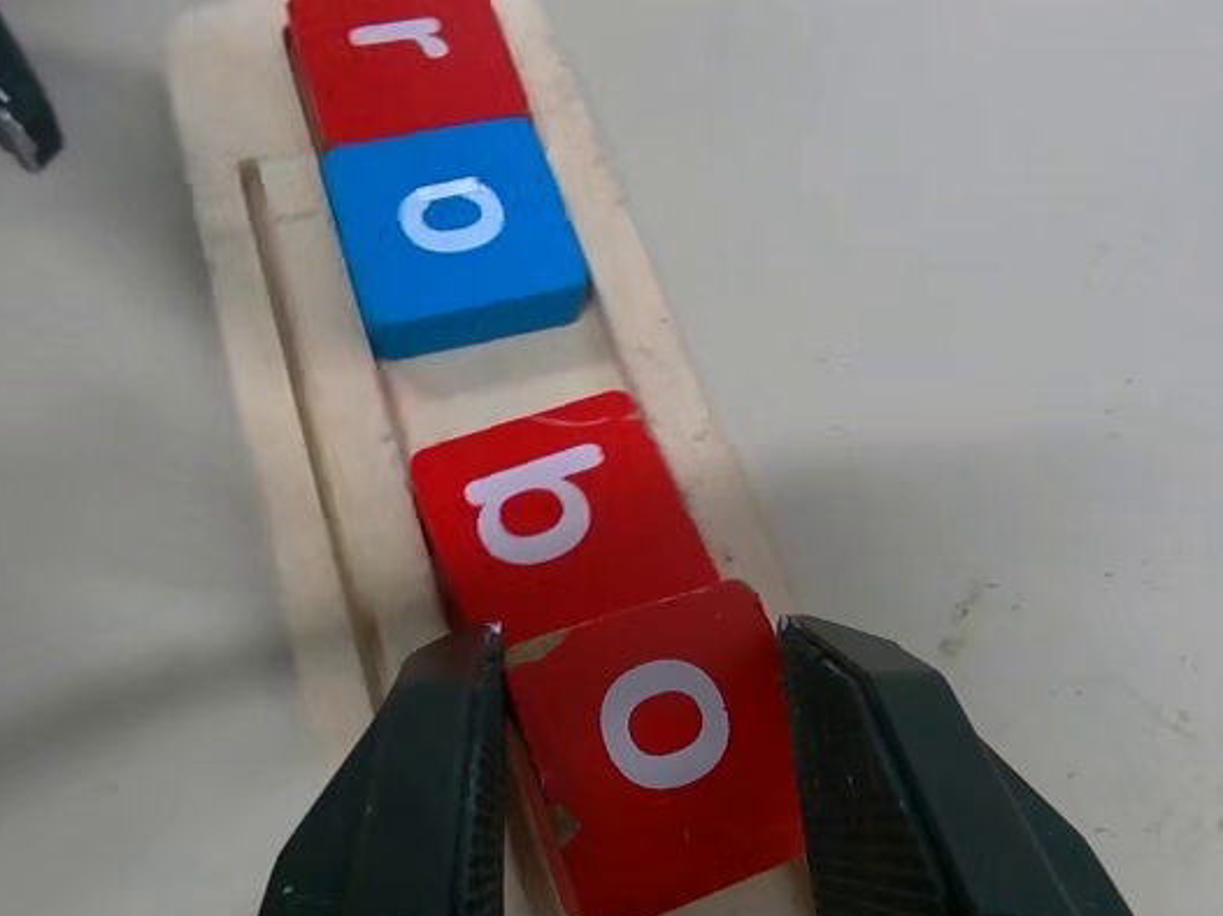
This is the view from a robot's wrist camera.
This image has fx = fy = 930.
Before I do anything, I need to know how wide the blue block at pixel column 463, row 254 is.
It's about 3.1 centimetres across.

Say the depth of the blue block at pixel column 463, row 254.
I'd estimate 12.5 centimetres.

